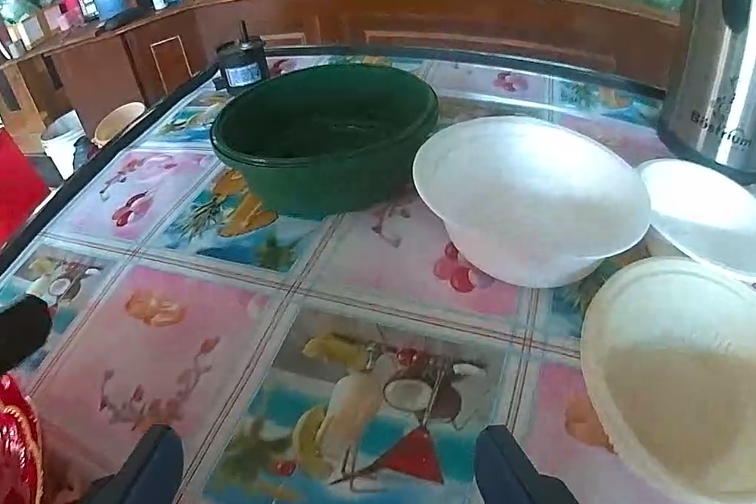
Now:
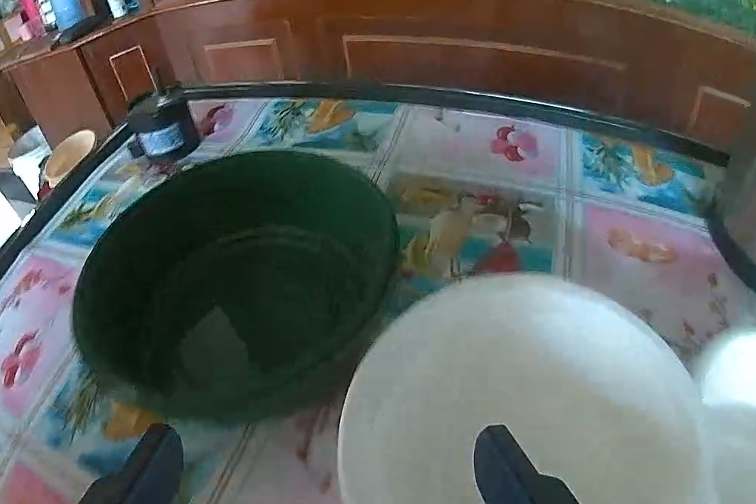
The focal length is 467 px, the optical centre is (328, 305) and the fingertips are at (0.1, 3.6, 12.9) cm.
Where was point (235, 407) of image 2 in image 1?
[332, 189]
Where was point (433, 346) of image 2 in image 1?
[465, 148]
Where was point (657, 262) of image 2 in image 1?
[614, 146]
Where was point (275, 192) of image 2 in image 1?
[348, 91]
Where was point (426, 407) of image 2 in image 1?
[464, 182]
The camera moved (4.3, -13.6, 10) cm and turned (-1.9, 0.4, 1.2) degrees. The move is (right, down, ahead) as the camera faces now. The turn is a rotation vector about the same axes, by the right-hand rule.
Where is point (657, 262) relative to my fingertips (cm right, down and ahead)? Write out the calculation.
Same point in image 1: (614, 146)
Lens distortion: too large to triangulate
Depth by eye: about 25.1 cm
Right of the camera: about 21.7 cm
Down from the camera: about -2.9 cm
From the fingertips = (right, down, depth) - fingertips = (21.7, -2.9, 25.1) - (0.1, 3.6, 12.9) = (21.6, -6.5, 12.2) cm
Between the fingers? no
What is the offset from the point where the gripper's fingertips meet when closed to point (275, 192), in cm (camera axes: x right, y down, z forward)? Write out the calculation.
Same point in image 1: (348, 91)
Lens distortion: too large to triangulate
Depth by eye: about 28.6 cm
Right of the camera: about -3.3 cm
Down from the camera: about -7.1 cm
From the fingertips = (right, down, depth) - fingertips = (-3.3, -7.1, 28.6) - (0.1, 3.6, 12.9) = (-3.4, -10.7, 15.7) cm
Between the fingers? no
